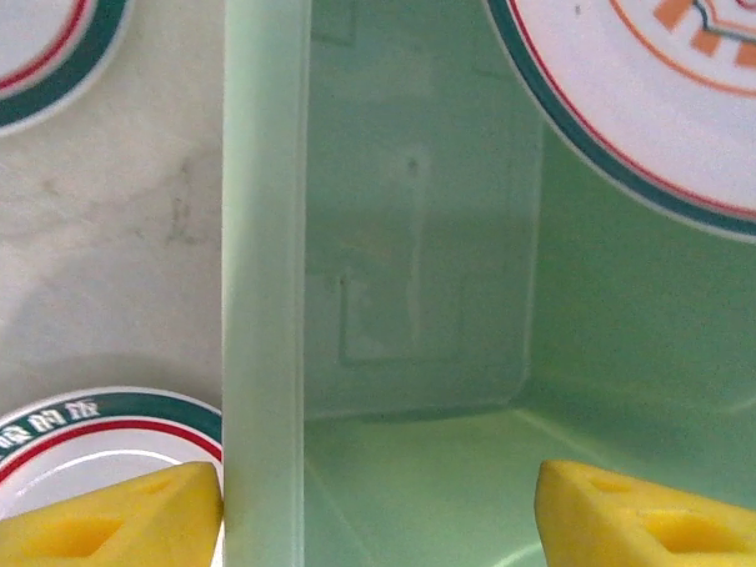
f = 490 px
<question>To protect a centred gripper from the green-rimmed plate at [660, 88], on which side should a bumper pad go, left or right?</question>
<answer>Right.</answer>
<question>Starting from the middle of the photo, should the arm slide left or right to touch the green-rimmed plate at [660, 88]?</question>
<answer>Right.</answer>
